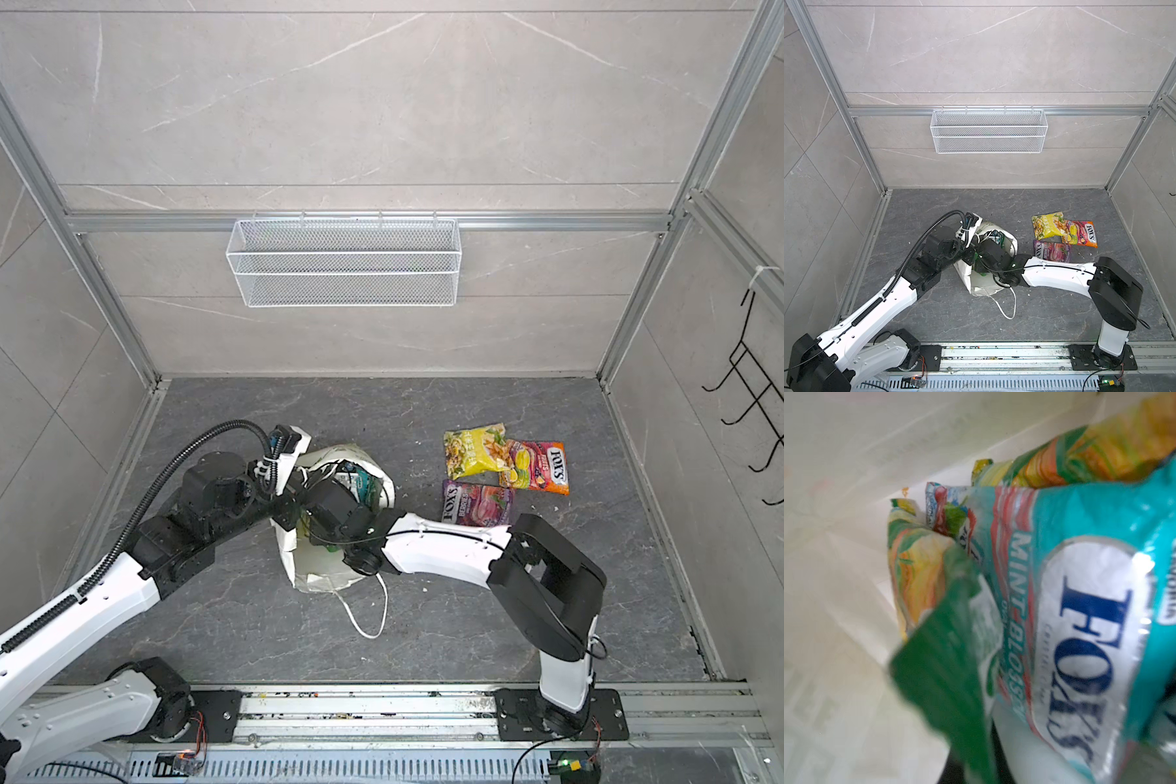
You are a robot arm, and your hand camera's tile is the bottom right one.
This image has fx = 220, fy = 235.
how much to nudge the hand left or right for the teal packet located at (1085, 630)
[cm] right 3.1 centimeters
Which way in the onboard image, up or down, gets the tool pointing at the teal packet located at (1085, 630)? up
Guess how far the teal packet located at (1085, 630) is from the lens. [cm] 6.2 centimeters
